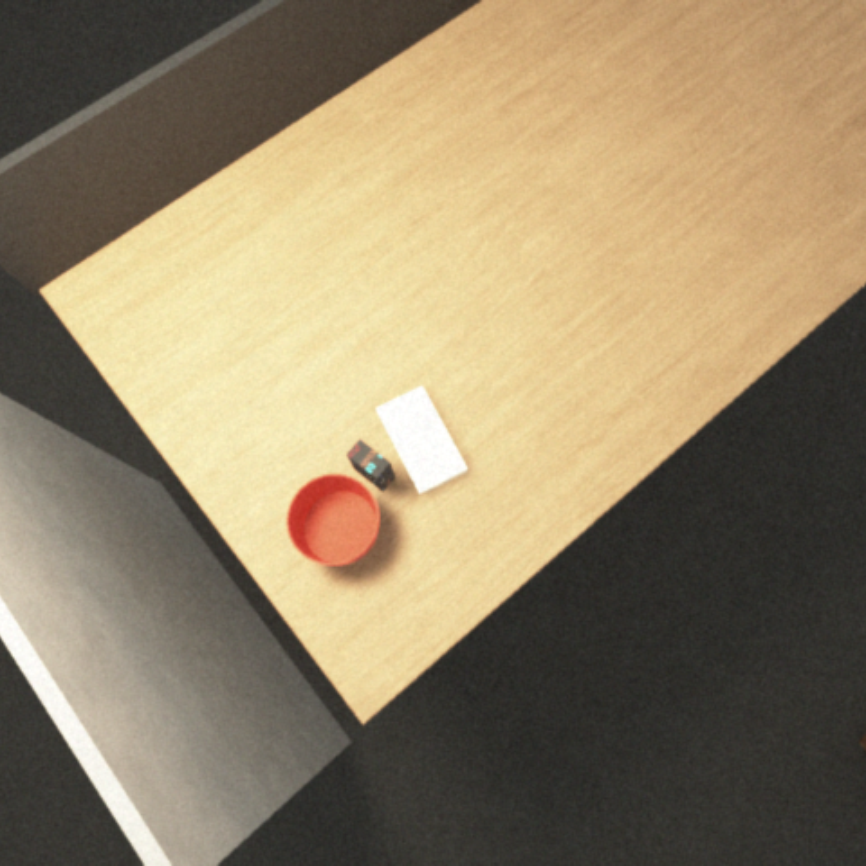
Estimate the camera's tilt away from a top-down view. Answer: ~17 deg.
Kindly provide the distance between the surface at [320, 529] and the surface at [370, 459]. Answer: ~5.8 in.
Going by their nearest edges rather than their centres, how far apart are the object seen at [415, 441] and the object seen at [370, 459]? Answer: ~0.8 in.
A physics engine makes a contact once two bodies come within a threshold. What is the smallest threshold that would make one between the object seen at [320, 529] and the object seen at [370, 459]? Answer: ~0.6 in.
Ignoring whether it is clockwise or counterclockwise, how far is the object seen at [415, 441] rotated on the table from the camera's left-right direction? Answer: ~63 deg.
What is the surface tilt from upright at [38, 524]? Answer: ~0 deg.
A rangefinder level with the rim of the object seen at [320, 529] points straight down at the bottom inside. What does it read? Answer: ~2.8 in.
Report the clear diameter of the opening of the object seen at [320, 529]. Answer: ~4.8 in.
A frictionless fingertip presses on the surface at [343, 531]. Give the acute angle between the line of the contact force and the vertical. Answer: ~0 deg.
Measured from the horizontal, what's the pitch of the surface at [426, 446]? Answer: ~0 deg.
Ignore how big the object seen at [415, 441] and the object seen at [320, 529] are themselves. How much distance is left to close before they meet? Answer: ~2.7 in.
